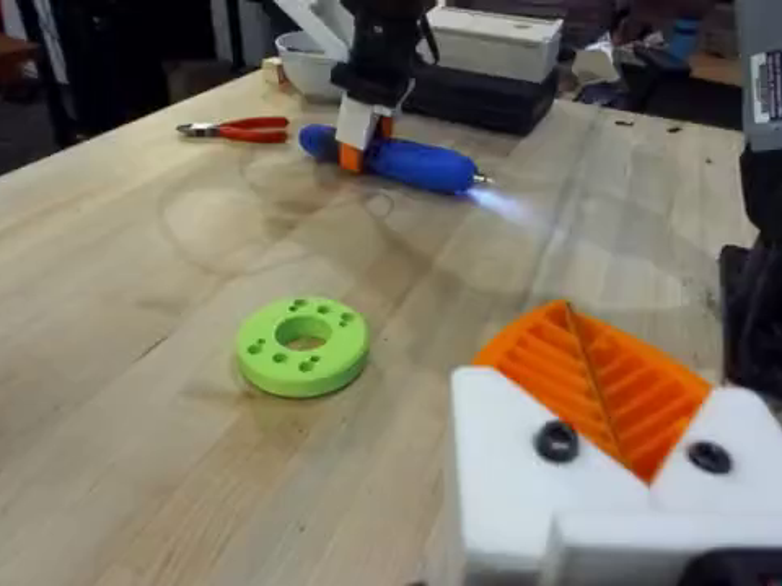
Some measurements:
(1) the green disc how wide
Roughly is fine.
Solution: 8 centimeters
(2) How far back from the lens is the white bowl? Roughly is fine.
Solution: 80 centimeters
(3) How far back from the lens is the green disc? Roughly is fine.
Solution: 42 centimeters
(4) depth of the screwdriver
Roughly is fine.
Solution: 62 centimeters
